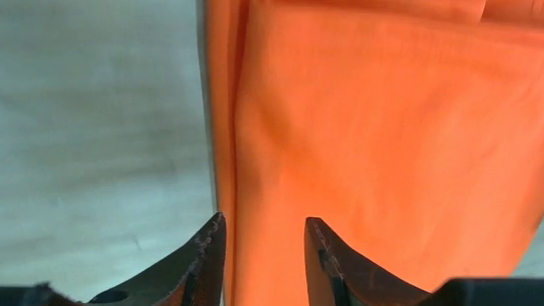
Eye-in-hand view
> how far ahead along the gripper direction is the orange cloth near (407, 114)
approx. 0.07 m
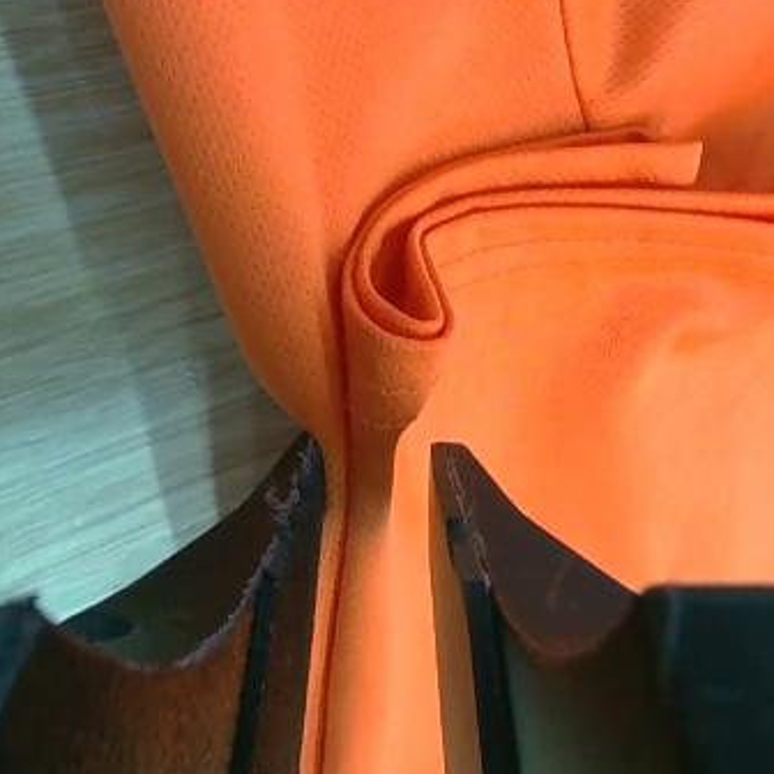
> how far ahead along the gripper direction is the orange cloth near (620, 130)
approx. 0.07 m
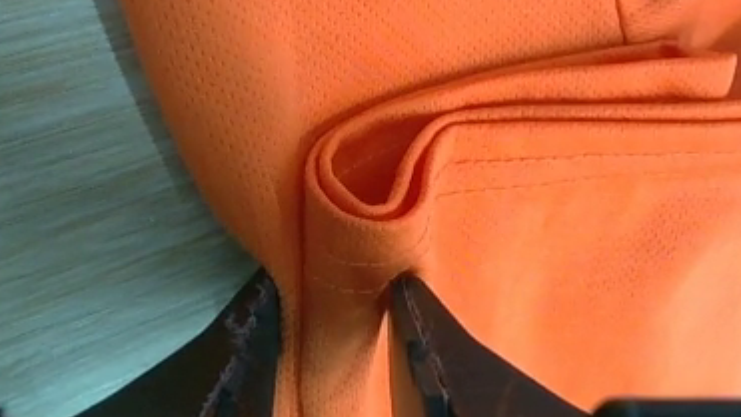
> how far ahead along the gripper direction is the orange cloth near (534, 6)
approx. 0.05 m
